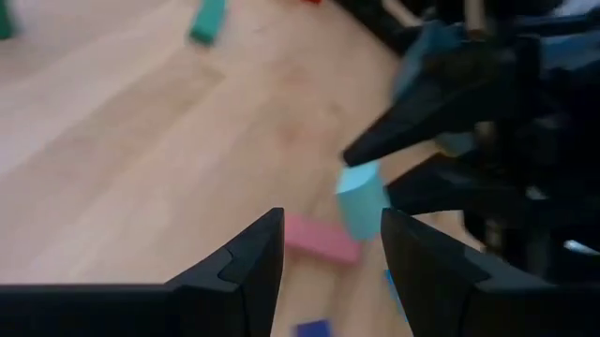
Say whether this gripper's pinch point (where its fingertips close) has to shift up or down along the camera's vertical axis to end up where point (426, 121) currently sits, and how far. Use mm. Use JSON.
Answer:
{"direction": "up", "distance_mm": 42}

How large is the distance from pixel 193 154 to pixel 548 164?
0.234m

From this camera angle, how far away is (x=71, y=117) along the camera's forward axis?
8.47 inches

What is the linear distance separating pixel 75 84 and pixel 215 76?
0.114 meters

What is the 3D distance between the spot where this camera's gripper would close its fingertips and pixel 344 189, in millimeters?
34

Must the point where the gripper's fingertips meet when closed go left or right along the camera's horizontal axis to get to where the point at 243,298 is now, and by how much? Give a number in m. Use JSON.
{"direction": "left", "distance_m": 0.022}

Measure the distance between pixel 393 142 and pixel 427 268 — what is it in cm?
8.3

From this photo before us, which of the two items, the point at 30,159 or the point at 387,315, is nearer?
the point at 30,159

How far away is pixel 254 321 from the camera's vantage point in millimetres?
70

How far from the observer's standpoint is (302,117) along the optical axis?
0.333m

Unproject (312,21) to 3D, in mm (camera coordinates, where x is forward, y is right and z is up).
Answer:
(427, 15, 212)

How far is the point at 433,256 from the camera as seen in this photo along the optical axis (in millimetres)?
68

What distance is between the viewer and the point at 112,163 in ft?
0.708

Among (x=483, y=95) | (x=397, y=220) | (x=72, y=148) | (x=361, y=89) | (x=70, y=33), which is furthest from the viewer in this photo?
(x=361, y=89)

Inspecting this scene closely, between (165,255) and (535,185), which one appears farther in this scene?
(165,255)

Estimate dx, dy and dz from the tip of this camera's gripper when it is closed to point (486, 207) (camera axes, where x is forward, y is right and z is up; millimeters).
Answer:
(47, 86, 0)

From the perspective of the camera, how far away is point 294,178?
11.48 inches

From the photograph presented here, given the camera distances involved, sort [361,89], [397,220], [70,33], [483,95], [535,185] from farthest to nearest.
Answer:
[361,89] → [70,33] → [535,185] → [483,95] → [397,220]

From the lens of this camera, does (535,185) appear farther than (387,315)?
No

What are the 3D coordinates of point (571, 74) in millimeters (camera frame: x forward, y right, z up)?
(132, 118, 43)

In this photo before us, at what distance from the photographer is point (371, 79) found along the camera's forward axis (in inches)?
17.27

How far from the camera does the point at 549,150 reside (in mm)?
140

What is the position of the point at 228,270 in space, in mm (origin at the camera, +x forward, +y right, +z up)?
(63, -15, -21)

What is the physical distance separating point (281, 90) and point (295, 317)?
22.8 centimetres

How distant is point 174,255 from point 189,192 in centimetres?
4.9

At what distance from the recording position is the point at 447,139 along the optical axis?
17.02 inches

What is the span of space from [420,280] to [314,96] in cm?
30.6
